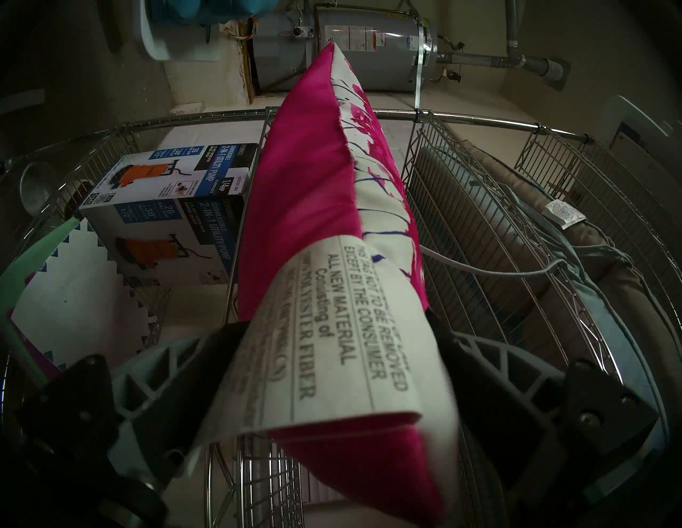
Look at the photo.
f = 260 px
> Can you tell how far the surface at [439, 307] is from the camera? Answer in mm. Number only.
594
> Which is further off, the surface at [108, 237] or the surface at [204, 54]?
surface at [204, 54]
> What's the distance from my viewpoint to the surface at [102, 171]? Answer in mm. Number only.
482
